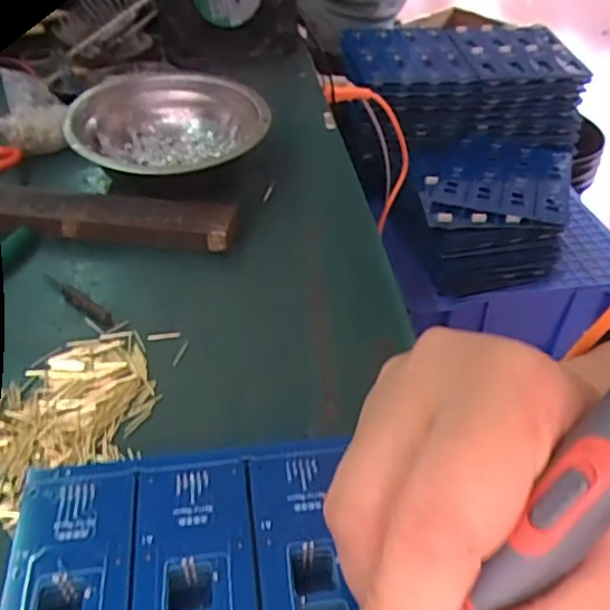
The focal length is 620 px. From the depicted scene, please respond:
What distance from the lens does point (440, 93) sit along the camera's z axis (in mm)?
902

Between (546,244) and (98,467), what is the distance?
703 millimetres

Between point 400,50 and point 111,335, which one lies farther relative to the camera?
point 400,50

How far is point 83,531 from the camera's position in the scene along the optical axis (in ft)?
0.698

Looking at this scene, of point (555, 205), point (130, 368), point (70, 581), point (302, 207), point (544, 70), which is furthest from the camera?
point (544, 70)

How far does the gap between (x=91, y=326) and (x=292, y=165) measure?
0.647 ft

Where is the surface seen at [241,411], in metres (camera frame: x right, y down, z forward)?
(-0.028, 0.047, 0.273)

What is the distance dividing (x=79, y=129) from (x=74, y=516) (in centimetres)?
26.5

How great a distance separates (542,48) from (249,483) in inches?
37.54

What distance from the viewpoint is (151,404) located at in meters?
0.276

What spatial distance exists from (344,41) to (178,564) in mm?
1038

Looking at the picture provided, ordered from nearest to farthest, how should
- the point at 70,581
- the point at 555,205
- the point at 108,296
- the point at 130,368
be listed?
the point at 70,581
the point at 130,368
the point at 108,296
the point at 555,205

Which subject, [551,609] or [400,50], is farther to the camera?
[400,50]

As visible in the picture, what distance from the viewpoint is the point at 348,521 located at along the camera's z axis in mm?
142

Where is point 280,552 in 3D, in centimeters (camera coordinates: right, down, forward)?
(-0.8, 8.3, 20.9)

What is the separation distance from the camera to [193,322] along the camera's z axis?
12.45 inches

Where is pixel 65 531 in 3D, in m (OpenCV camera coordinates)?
(-0.081, 0.077, 0.212)

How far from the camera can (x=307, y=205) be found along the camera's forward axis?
412mm

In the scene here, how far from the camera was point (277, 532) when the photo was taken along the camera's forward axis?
0.215m

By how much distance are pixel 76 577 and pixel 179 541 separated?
0.110 ft

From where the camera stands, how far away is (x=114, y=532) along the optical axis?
21.3cm

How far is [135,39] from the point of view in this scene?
0.600m

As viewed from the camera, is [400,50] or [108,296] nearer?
[108,296]
